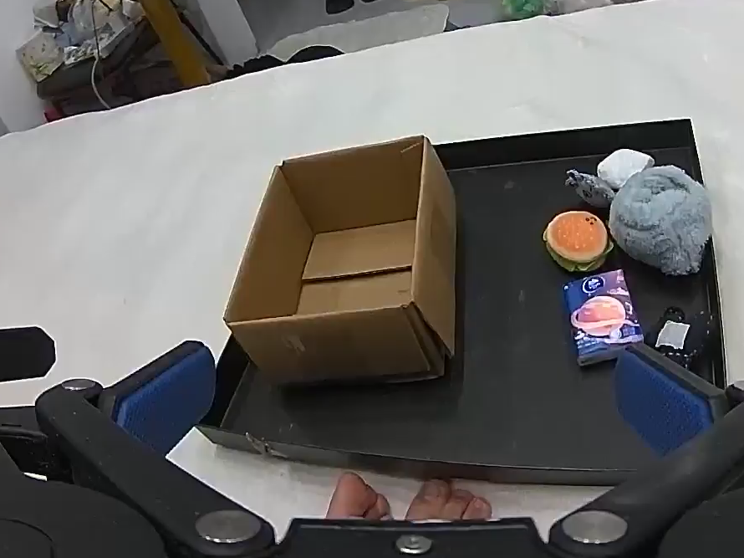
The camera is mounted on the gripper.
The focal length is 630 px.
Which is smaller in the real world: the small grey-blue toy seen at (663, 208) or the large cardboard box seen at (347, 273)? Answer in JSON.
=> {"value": "small grey-blue toy"}
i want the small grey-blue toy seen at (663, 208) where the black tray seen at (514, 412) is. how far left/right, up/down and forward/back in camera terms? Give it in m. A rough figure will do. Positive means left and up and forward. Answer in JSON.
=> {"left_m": 0.11, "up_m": -0.14, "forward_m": -0.01}
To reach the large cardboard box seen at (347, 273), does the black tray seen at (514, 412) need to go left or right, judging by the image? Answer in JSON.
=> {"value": "left"}
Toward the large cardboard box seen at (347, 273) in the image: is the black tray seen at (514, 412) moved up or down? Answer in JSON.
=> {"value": "up"}
